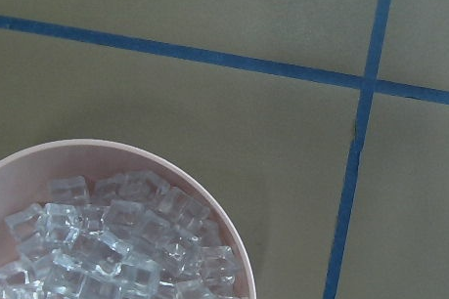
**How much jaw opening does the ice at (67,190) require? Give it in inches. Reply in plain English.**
I'd put it at 0.7 inches.

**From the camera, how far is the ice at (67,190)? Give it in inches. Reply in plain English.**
12.3 inches, roughly.

